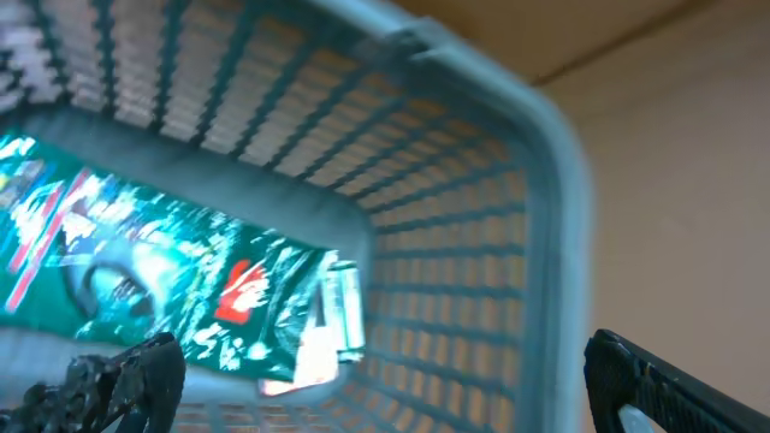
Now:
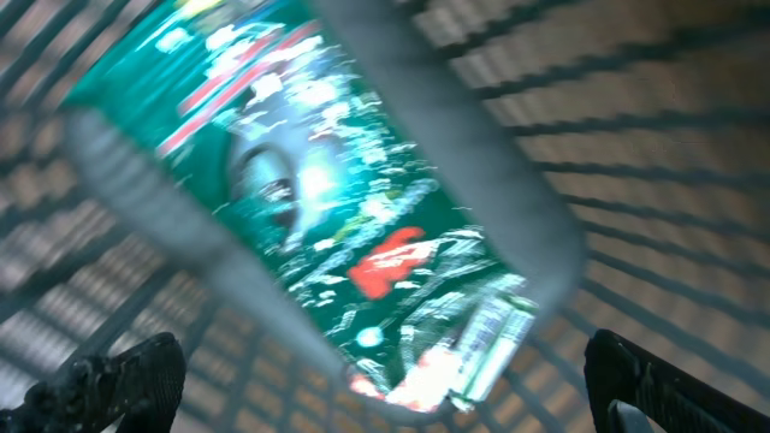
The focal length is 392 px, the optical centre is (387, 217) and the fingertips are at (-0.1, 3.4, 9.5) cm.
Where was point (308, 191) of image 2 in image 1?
[149, 278]
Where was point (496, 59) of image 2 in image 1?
[222, 131]
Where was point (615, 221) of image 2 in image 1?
[368, 178]
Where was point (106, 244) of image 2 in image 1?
out of view
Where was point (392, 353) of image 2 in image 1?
[279, 350]
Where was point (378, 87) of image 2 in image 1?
[160, 186]
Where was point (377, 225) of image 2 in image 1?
[214, 273]
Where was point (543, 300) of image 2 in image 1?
[362, 256]
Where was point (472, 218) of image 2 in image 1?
[278, 233]
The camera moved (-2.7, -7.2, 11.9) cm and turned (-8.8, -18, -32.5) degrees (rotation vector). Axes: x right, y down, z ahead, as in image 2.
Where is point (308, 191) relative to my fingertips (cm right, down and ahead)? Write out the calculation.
In image 1: (149, 278)
Lens distortion: small
With the camera's turn undone = (149, 278) rotated by (8.8, 18, 32.5) degrees = (307, 126)
Parallax in y = 126 - 191 = -65 px
Pixels from centre = 126 - 217 = -91 px
Depth = (focal length * move down - pixels from centre * move ahead) / parallax = (392 * (-7.2) - (-91) * 11.9) / (-65) = (-2822.4 - (-1082.9)) / (-65) = -1739.5 / (-65) = 26.8 cm
Right of the camera = (x - centre x) * depth / focal length = (308 - 387) * 26.8 / 392 = -5.4 cm
Down from the camera = (y - centre y) * depth / focal length = (191 - 217) * 26.8 / 392 = -1.8 cm
From the fingertips = (right, down, depth) - fingertips = (-5.4, -1.8, 26.8) - (-0.1, 3.4, 9.5) = (-5.3, -5.2, 17.3) cm
Between the fingers? no
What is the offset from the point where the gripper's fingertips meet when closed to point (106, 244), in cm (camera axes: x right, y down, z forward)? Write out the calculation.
In image 1: out of view, so can't triangulate
Estimated depth ≈ 22.5 cm
Right of the camera ≈ -16.4 cm
Down from the camera ≈ 1.6 cm
From the fingertips = (right, down, depth) - fingertips = (-16.4, 1.6, 22.5) - (-0.1, 3.4, 9.5) = (-16.3, -1.8, 13.0) cm
Between the fingers? no
